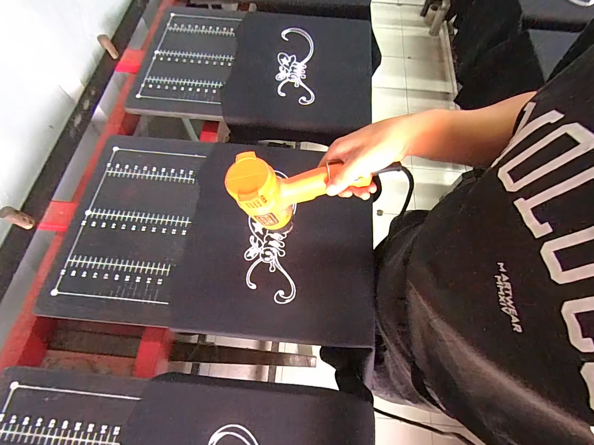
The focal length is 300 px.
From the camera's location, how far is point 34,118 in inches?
27.82

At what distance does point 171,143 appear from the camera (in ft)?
2.221

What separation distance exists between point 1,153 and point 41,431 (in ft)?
1.918

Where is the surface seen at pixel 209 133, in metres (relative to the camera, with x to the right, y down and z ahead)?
(-0.227, -0.230, 0.764)

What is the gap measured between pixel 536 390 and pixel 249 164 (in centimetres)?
34.8

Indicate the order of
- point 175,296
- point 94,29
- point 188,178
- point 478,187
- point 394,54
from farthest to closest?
point 394,54 > point 94,29 > point 188,178 > point 175,296 > point 478,187

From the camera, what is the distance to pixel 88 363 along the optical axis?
1.904 ft

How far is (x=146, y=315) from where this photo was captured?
0.518 metres

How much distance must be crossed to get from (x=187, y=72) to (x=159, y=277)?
21.73 inches

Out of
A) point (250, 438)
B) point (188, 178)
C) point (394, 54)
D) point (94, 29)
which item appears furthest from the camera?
point (394, 54)

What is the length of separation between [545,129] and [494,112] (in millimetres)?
164

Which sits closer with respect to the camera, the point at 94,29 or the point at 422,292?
the point at 422,292

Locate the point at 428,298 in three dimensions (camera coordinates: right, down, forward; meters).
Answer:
(0.150, 0.086, 0.337)

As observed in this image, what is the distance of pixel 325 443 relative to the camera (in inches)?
18.09

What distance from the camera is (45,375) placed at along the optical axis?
492mm

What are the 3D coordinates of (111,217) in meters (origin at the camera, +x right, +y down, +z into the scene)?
(-0.375, -0.011, 0.598)

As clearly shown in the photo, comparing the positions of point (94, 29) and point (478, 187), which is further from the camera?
point (94, 29)

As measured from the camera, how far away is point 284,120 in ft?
2.380

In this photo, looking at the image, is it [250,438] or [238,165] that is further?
[250,438]

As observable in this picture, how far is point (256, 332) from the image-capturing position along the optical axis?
20.16 inches

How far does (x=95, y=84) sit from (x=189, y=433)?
79.8 cm

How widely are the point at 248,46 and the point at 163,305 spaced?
0.704 meters

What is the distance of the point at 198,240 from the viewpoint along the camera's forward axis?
0.581 meters
